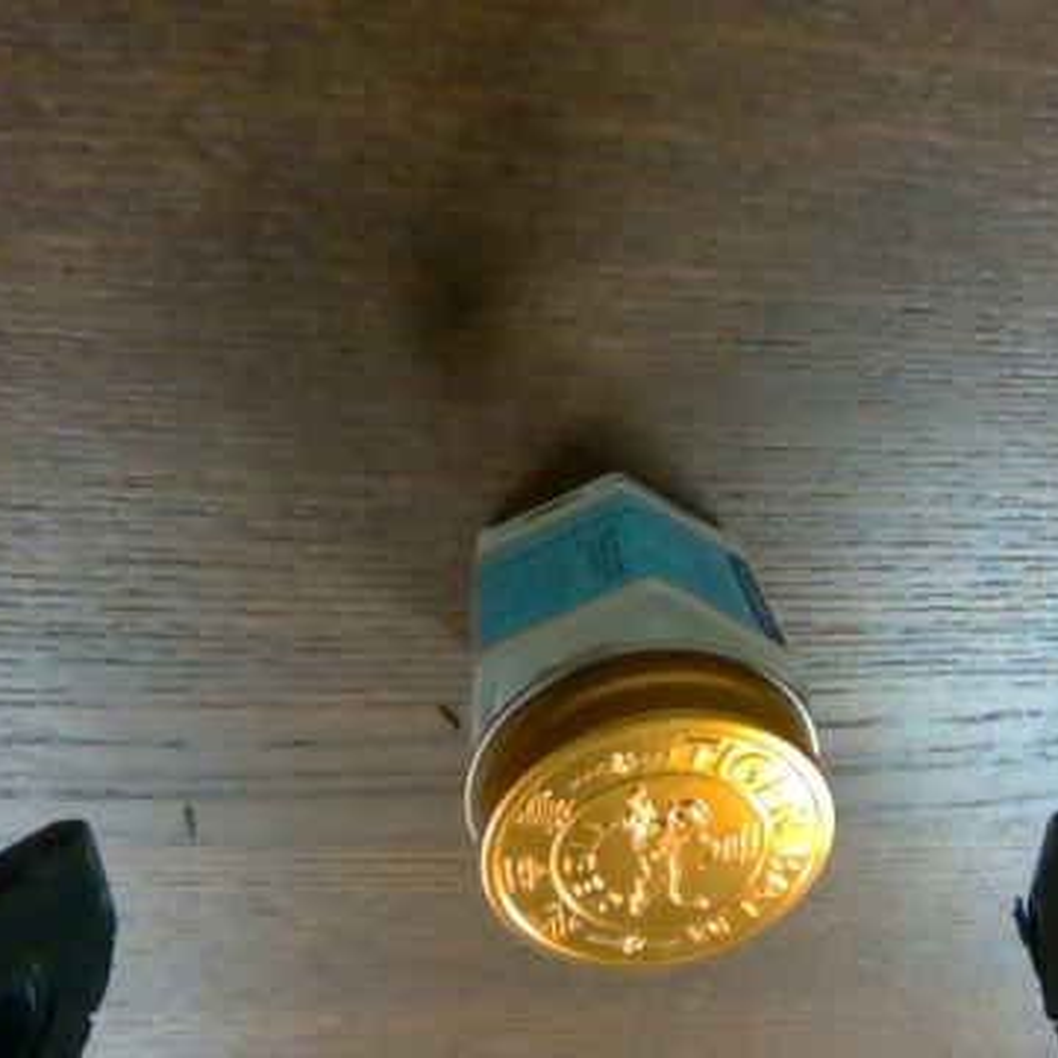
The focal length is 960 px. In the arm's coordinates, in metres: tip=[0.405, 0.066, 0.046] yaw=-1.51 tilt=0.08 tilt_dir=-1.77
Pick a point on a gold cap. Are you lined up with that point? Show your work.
Gold cap: pixel (656, 833)
Going straight down, the gripper lands at: (566, 844)
Gap right in the image ≈ 0.009 m
Gap up in the image ≈ 0.001 m
Image right, in the arm's axes = (cos(yaw), sin(yaw)) = (cos(-1.51), sin(-1.51)) = (0.061, -0.998)
Image up, in the arm's axes = (-sin(yaw), cos(yaw)) = (0.998, 0.061)
Move = gap right × image right + gap up × image up = 0.009 × (0.061, -0.998) + 0.001 × (0.998, 0.061) = (0.002, -0.009) m
New position = tip + move = (0.405, 0.066) + (0.002, -0.009) = (0.407, 0.057) m
Distance to move = √(0.002² + (-0.009)²) = 0.009 m
Lined up (within 0.02 m)? 0.009 < 0.02, so yes
